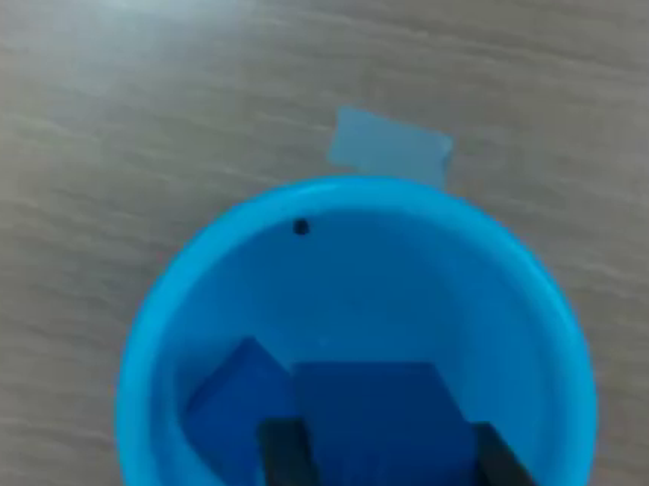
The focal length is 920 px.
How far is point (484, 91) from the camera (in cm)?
26.6
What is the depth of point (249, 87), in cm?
26.9
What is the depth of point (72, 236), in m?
0.272
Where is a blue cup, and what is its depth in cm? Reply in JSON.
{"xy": [332, 268], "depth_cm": 26.5}
